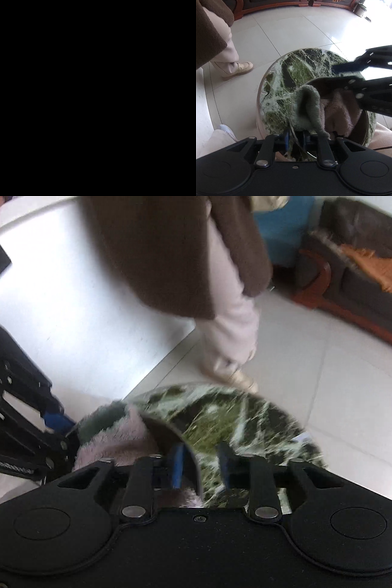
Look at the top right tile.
Query: Any idea how far the surface at 320,30 is from the round green marble table at 286,78? Answer in centimeters.
Result: 112.3 centimeters
Query: Any idea how far the surface at 380,55 is from the surface at 283,8? Answer in centimeters.
Result: 157.6 centimeters
Query: Any idea how far the surface at 291,13 is from the surface at 308,65? Answer in centimeters.
Result: 131.4 centimeters
Query: Any idea how far the surface at 231,83 is from the surface at 284,8? Answer in centimeters.
Result: 123.4 centimeters
Query: Answer this for the image: the surface at 308,65 closer to the camera than the surface at 231,83?
Result: Yes
